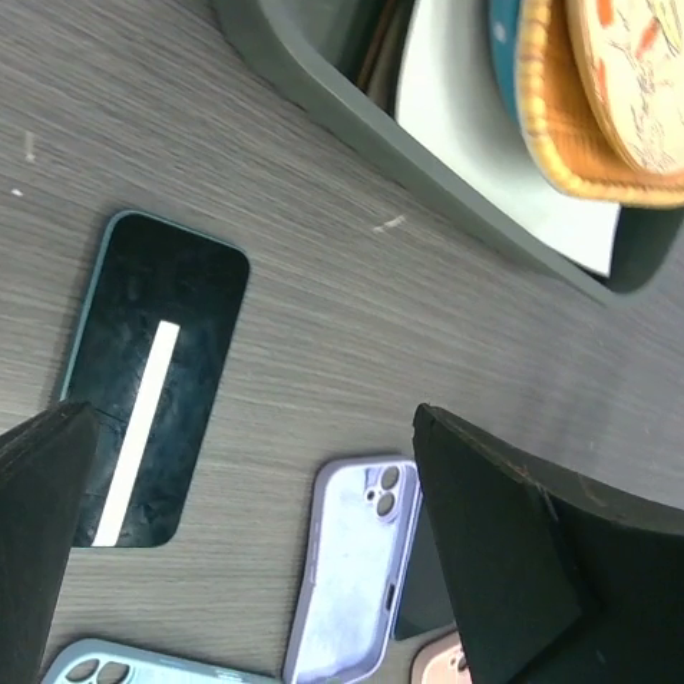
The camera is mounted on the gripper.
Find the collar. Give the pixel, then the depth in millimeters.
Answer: I can't spot any collar.
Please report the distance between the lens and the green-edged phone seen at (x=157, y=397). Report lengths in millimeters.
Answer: It's roughly 250 mm from the lens.
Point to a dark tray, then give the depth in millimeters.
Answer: (x=307, y=82), 208 mm
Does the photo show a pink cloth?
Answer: no
